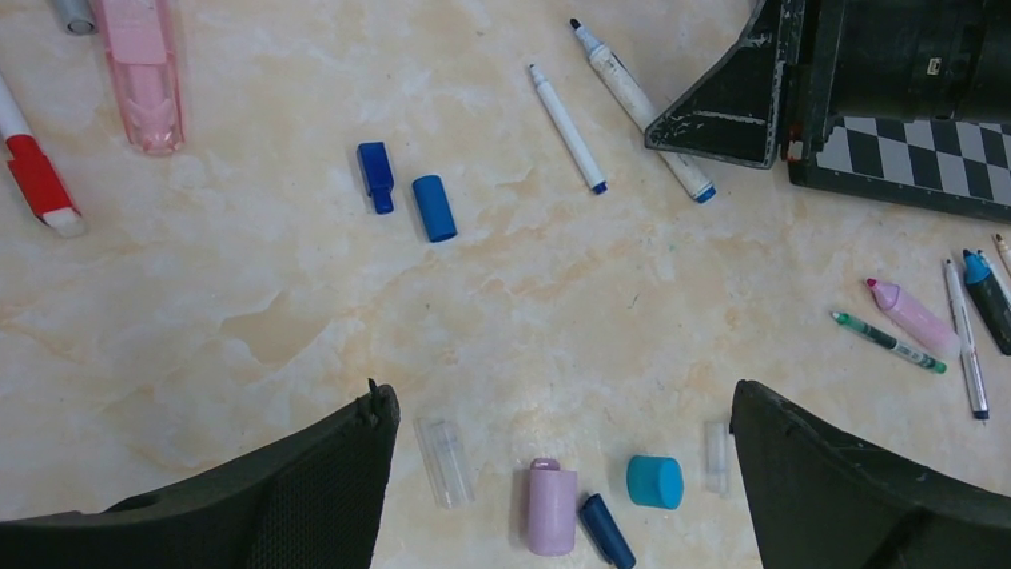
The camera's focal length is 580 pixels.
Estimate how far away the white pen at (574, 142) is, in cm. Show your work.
Actual size ≈ 8.6 cm
Endpoints: (530, 64), (602, 192)
Size in the image = √((602 − 530)² + (192 − 64)²) = 147 px
Depth = focal length × actual size ÷ size in the image = 580 × 8.6 ÷ 147 = 33.9 cm
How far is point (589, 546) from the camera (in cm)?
29.9
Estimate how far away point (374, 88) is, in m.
0.30
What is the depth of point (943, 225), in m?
0.49
